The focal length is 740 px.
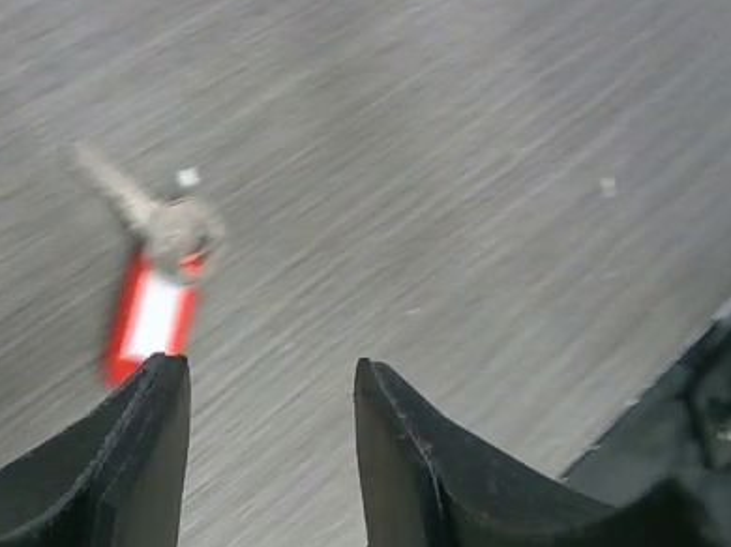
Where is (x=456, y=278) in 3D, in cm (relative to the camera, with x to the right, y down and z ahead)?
(3.2, 0.2, 27.3)

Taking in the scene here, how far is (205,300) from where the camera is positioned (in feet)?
0.713

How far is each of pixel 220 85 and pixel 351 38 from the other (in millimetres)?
49

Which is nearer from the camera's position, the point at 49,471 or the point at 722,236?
the point at 49,471

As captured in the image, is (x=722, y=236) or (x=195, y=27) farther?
(x=722, y=236)

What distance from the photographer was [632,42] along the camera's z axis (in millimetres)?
315

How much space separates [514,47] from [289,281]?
124 mm

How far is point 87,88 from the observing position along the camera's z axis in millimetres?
192

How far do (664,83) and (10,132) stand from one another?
26.7 centimetres

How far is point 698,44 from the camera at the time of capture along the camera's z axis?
34.0cm

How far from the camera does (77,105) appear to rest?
191mm

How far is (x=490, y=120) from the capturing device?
274 millimetres

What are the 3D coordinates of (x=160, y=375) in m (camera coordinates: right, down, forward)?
(-0.037, 0.018, 0.129)

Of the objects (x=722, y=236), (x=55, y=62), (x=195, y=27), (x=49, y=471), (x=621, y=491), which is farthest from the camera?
(x=722, y=236)

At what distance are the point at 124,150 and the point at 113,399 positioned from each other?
104 mm

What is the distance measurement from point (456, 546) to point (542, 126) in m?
0.244

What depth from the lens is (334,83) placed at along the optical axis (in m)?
0.236

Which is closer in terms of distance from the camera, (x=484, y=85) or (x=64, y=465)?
(x=64, y=465)

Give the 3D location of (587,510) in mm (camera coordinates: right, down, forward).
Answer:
(22, 24, 76)

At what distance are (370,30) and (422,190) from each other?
0.056m

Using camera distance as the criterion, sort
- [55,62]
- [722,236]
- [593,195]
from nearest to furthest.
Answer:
[55,62], [593,195], [722,236]

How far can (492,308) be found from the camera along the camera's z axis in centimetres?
28.4

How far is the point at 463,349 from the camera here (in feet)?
0.912
